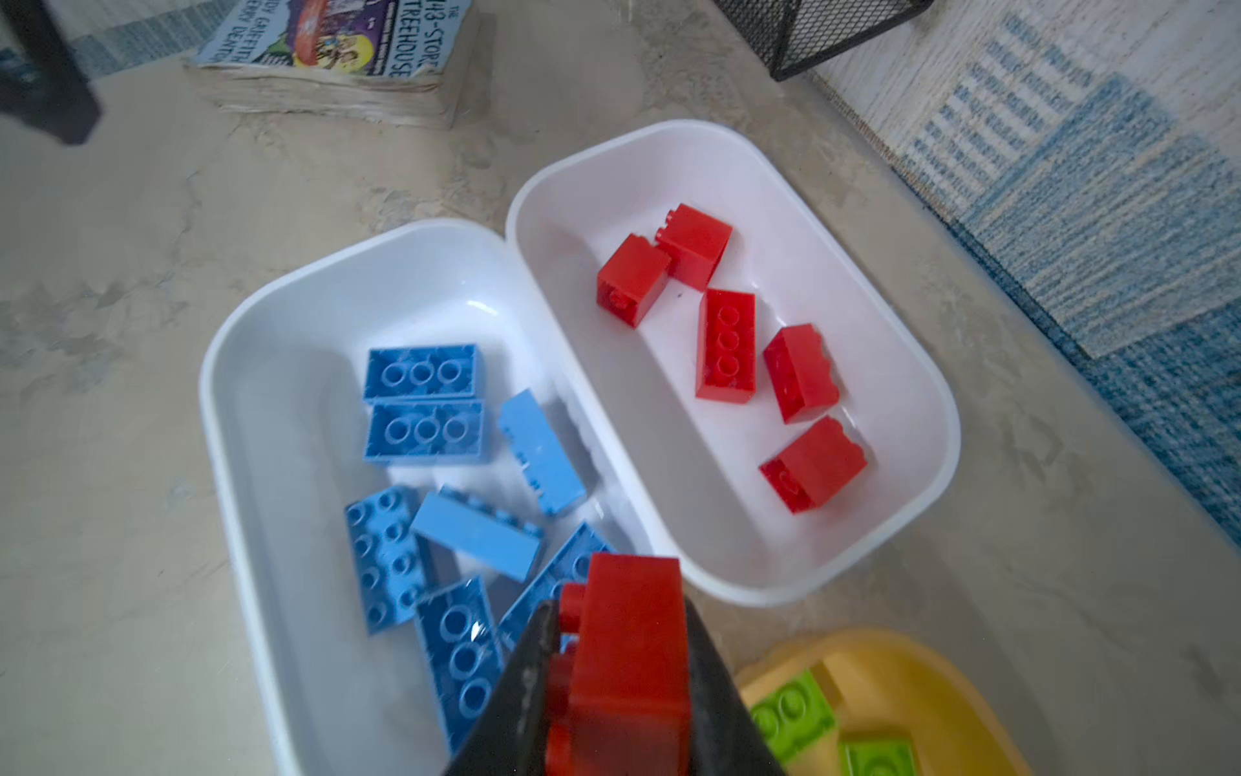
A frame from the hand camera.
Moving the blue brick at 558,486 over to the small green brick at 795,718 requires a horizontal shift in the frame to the right.
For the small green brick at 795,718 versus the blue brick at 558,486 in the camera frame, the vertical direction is down.
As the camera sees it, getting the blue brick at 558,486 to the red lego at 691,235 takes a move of 3.1 inches right, 5.5 inches up and 2.1 inches forward.
